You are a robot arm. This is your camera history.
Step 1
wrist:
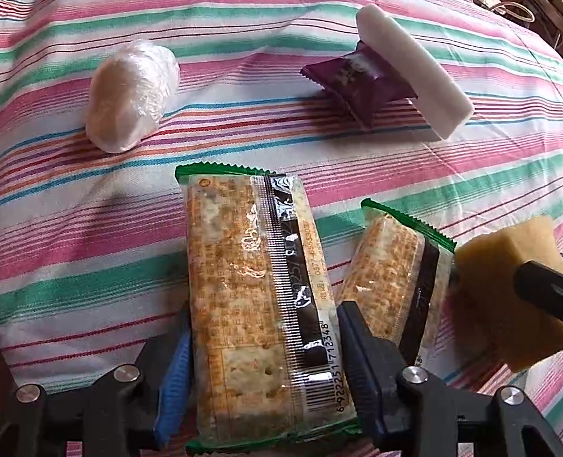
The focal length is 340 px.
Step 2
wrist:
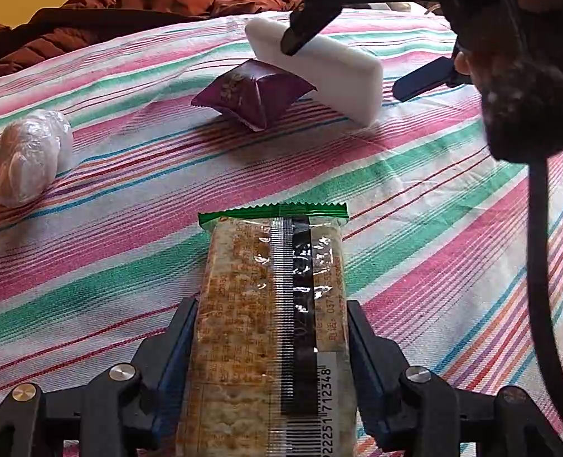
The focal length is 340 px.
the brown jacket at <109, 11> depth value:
337 mm
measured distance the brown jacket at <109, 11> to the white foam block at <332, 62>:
351 mm
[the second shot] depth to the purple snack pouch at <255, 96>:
183 mm
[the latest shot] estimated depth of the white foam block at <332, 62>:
177 mm
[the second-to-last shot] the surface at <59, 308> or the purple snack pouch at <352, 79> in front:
the surface at <59, 308>
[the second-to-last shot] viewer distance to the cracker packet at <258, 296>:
107 mm
